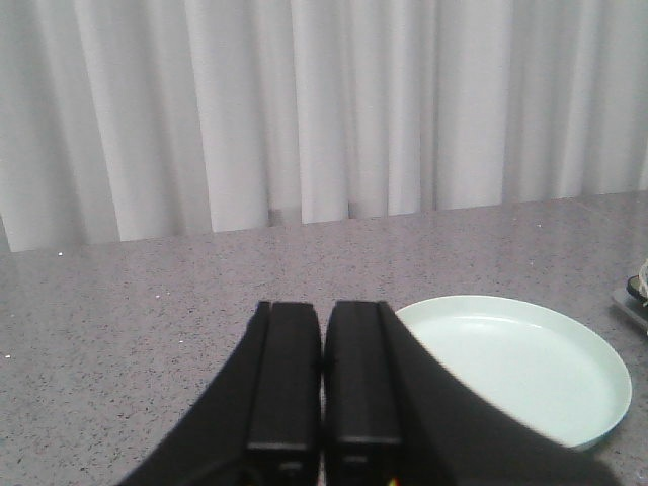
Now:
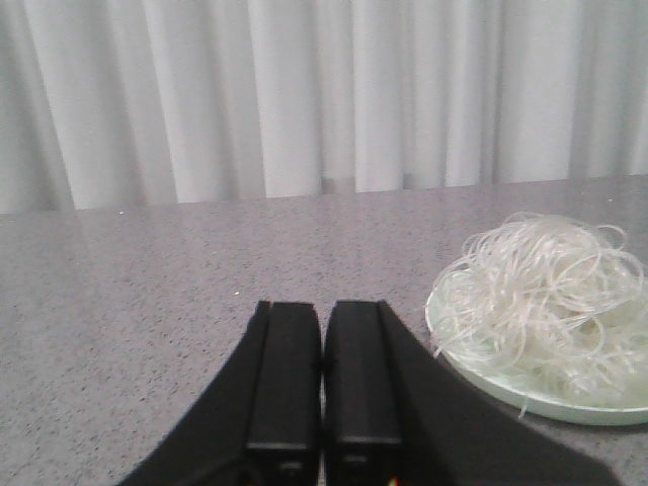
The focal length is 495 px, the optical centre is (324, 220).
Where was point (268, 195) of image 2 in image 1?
[214, 229]
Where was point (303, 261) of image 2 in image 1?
[249, 302]
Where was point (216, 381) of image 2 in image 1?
on the gripper
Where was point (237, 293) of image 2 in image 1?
[181, 339]
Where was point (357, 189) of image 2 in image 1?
[304, 221]
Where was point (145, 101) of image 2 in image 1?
[82, 139]
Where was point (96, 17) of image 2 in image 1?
[28, 56]
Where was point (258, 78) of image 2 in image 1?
[199, 114]
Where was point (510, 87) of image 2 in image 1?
[445, 119]
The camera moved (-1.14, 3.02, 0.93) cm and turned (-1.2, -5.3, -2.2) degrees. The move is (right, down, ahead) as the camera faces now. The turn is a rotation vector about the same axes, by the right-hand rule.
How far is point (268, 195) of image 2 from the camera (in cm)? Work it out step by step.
In image 1: (214, 229)
Lens distortion: small
With the camera's turn undone = (214, 229) rotated by (1.2, 5.3, 2.2) degrees = (261, 215)
Parallax in y = 215 - 195 = 20 px
Pixels from centre = 215 - 220 = -5 px
Depth = (focal length · move down - pixels from centre · move ahead) / parallax = (495 · 3.02 - (-5) · 0.93) / 20 = (1494.9 - (-4.65)) / 20 = 1499.55 / 20 = 75.0 cm
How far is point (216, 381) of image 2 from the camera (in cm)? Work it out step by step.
In image 1: it moves with the camera, so can't triangulate
Estimated depth ≈ 8.2 cm
